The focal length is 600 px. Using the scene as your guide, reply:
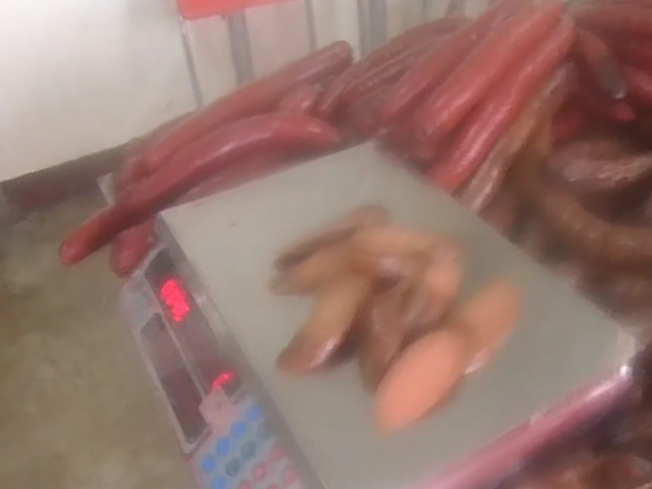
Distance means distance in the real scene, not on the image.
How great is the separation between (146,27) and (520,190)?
1874mm

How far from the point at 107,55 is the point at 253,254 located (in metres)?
1.903

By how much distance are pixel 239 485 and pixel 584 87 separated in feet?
1.993

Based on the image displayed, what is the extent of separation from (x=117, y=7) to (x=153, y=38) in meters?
0.151

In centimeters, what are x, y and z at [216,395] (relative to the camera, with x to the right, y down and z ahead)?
(-8.4, 11.6, 46.2)

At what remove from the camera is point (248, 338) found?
0.453 m

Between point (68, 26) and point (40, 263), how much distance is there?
812 millimetres

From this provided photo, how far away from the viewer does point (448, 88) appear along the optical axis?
0.623m

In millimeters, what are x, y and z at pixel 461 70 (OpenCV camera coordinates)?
(142, -182, 629)

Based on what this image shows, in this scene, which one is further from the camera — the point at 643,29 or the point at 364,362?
the point at 643,29

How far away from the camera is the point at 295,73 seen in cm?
78.9

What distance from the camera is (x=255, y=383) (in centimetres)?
43.5

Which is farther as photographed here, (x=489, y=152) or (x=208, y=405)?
(x=489, y=152)

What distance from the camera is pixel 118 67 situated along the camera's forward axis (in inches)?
85.43

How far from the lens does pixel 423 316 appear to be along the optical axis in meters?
0.432

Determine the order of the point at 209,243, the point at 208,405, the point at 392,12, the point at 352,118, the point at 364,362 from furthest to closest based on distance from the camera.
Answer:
1. the point at 392,12
2. the point at 352,118
3. the point at 209,243
4. the point at 208,405
5. the point at 364,362

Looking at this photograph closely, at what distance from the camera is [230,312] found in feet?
1.550

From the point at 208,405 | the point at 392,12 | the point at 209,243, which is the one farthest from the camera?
the point at 392,12

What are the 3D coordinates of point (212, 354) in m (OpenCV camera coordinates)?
(-0.091, 0.088, 0.481)

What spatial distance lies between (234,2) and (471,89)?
117.1cm

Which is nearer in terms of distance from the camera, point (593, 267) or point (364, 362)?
point (364, 362)

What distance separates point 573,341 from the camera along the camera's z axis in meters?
0.435

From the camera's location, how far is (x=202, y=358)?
0.490 metres
